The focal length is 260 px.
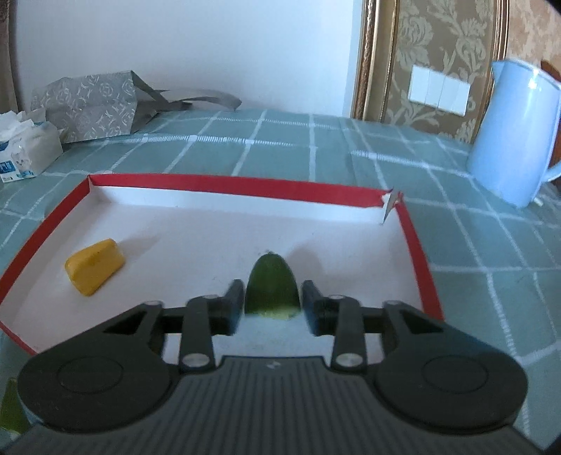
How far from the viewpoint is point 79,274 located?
143mm

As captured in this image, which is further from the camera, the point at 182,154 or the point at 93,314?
the point at 182,154

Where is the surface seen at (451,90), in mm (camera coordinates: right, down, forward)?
(429, -314, 458)

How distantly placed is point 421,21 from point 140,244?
66.4 centimetres

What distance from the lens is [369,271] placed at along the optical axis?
188mm

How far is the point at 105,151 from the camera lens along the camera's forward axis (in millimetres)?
352

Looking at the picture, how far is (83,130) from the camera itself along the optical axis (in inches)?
14.49

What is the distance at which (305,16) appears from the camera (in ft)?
1.576

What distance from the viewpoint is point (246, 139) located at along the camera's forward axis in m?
0.375

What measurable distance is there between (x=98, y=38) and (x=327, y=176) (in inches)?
31.22

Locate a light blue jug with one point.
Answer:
[515, 133]

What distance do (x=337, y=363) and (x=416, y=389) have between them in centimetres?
2.1

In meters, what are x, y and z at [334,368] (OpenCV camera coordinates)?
(0.015, 0.036, 0.055)

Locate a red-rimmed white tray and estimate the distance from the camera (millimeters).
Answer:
(228, 182), 228 millimeters

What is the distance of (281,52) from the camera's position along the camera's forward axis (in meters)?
0.545

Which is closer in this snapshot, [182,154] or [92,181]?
[92,181]

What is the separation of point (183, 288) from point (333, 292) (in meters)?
0.106

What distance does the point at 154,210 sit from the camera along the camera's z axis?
0.236 m

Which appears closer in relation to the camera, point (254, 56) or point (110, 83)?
point (110, 83)
